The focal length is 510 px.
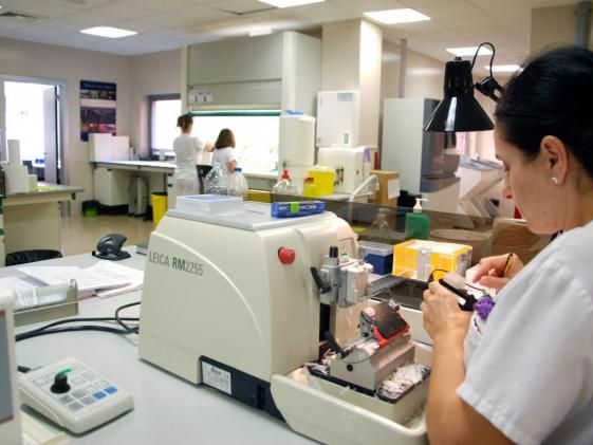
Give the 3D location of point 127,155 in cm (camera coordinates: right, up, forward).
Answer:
(-270, 106, 805)

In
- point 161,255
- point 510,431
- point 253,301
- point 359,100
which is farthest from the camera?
point 359,100

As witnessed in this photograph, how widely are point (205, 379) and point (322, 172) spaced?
324cm

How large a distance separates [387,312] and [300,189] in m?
3.48

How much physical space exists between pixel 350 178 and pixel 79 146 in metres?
4.71

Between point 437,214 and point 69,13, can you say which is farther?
point 69,13

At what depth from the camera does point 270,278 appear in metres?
1.01

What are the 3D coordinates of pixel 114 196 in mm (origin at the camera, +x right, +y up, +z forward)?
(-2712, 394, 7519)

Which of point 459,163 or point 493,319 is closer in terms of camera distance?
point 493,319

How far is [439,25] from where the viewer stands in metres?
5.54

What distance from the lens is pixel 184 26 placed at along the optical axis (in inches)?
230

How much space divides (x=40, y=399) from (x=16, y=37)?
23.4ft

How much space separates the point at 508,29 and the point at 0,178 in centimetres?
530

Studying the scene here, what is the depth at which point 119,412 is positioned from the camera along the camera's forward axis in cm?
103

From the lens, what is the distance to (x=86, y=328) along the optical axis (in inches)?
58.4

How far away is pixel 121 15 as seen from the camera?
17.5 ft

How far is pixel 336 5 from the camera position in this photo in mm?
4724

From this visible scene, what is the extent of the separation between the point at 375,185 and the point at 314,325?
3.27 m

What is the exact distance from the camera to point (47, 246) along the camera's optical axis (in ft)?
14.3

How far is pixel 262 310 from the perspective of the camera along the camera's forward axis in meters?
1.01

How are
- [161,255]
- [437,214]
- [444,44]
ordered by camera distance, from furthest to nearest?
[444,44], [437,214], [161,255]

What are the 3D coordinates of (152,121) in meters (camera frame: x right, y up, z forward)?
(-2.33, 1.64, 8.18)

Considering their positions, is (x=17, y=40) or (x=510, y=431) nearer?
(x=510, y=431)
